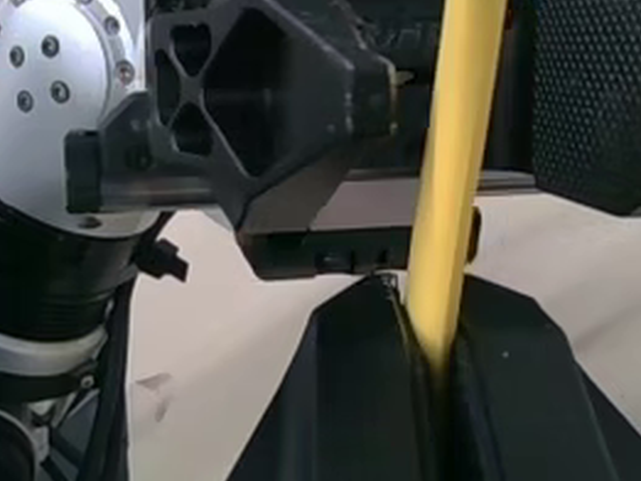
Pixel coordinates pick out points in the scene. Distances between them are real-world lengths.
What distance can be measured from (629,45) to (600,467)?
0.043 m

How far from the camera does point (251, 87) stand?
10.1cm

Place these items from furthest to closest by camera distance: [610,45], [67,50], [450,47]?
1. [67,50]
2. [610,45]
3. [450,47]

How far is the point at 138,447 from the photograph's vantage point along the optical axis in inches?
16.12

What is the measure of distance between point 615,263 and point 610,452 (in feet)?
0.944

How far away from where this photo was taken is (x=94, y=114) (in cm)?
23.5

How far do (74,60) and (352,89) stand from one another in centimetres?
16.8

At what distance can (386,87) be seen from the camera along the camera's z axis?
8.0cm

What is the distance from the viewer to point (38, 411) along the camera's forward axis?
31.5cm

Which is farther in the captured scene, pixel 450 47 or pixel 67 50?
pixel 67 50

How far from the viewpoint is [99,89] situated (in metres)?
0.232

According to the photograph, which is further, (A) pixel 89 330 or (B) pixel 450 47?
(A) pixel 89 330

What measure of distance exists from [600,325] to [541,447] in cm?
26.9

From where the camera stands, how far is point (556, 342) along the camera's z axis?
0.078 metres

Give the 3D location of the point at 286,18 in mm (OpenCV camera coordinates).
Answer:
(-3, -21, 89)

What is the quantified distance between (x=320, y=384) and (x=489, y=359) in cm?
1.3

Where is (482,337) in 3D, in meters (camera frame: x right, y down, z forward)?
(0.013, 0.008, 0.078)

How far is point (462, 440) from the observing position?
2.83 inches

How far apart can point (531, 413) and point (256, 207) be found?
1.57 inches

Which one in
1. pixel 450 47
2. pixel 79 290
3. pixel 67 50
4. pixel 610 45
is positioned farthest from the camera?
pixel 79 290

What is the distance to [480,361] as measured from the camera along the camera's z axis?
0.246ft

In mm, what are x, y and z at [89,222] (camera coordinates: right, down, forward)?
(-63, -5, 264)
